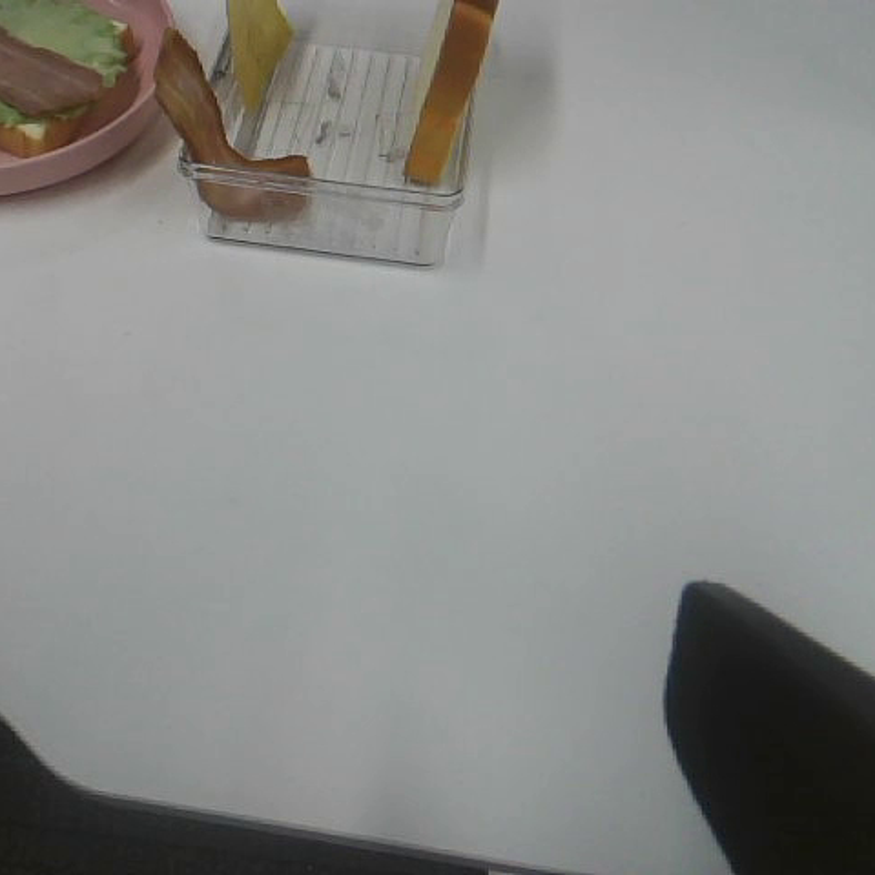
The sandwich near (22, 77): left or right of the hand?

Left

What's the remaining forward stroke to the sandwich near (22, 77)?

406 millimetres

